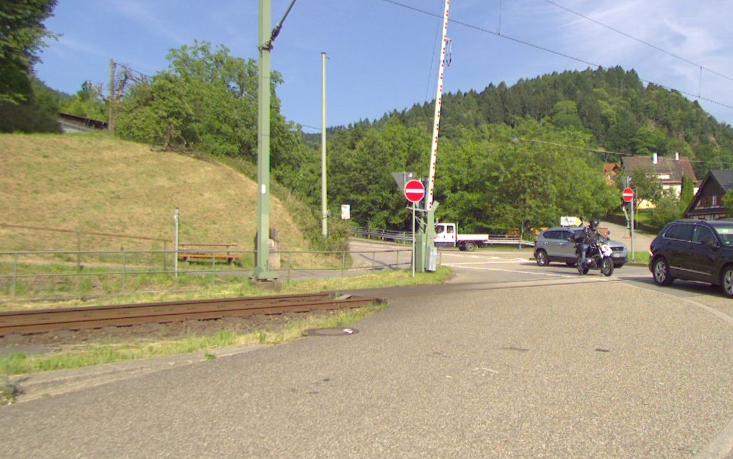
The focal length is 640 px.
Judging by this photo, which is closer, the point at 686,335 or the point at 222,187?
the point at 686,335

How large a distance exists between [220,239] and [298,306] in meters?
12.5

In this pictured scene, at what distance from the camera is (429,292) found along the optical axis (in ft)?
42.5

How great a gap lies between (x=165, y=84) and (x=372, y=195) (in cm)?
3870

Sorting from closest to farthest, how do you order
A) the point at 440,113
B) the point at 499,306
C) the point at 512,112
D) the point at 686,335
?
1. the point at 686,335
2. the point at 499,306
3. the point at 440,113
4. the point at 512,112

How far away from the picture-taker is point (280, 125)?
47.2 m

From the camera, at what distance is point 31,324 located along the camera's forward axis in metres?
8.80

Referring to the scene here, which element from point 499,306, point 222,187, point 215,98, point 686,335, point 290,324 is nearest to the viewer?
point 686,335

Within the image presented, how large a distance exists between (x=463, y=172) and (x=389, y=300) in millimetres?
52562

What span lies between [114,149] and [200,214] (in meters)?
10.1

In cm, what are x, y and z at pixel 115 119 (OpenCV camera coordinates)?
(-1505, -638, 3909)

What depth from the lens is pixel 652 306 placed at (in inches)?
439

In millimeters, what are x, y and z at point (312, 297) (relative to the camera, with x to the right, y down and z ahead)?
(-1095, 1322, 13107)

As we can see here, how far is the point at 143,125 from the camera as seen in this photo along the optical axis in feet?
126

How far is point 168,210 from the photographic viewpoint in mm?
24643

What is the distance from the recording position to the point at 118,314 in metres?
10.9

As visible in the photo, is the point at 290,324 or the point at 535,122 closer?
the point at 290,324

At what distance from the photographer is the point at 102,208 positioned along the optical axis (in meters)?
22.3

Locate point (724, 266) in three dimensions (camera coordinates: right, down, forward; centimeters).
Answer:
(774, 78, 1341)

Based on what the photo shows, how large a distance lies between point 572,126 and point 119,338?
185 feet

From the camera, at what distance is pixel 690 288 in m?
14.7

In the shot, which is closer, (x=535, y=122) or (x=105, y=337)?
(x=105, y=337)

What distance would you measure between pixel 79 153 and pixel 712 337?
27787 mm
